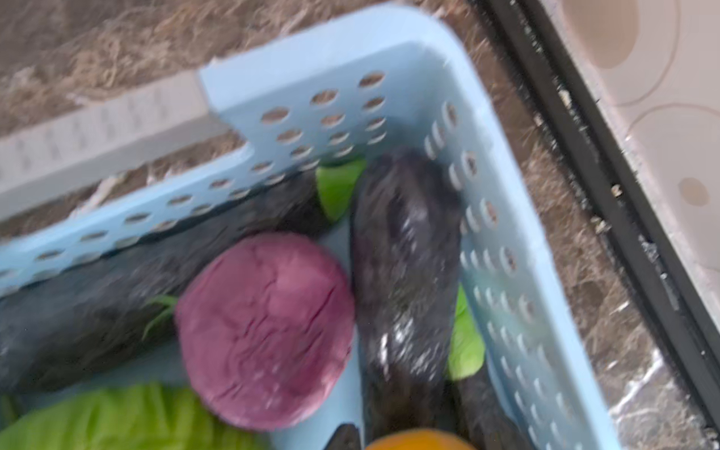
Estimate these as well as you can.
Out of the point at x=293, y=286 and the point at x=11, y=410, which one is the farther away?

the point at x=11, y=410

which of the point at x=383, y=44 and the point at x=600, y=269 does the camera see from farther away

the point at x=600, y=269

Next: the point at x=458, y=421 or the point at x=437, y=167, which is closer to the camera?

the point at x=437, y=167

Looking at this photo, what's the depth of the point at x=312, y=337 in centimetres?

about 11.7 cm

